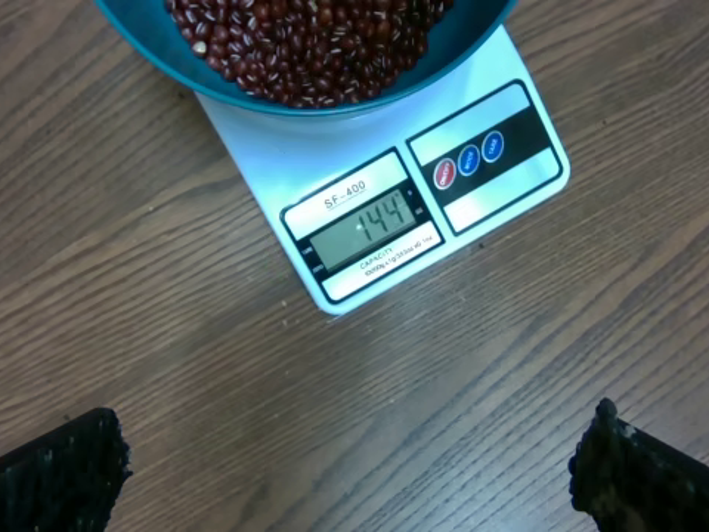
The spot at (680, 410) appears at a camera distance of 0.269 metres.
The spot at (250, 52) appears at a camera distance of 0.204 metres.
The spot at (68, 278) appears at a camera distance of 0.256 metres.
The spot at (533, 379) appears at a camera distance of 0.266 metres.
The spot at (355, 65) appears at a camera distance of 0.210 metres.
The spot at (501, 337) appears at a camera distance of 0.265 metres.
The camera is separated from the spot at (73, 271) by 0.256 metres.
A straight line from the spot at (250, 52) to the spot at (68, 278) would be 0.154 metres long.
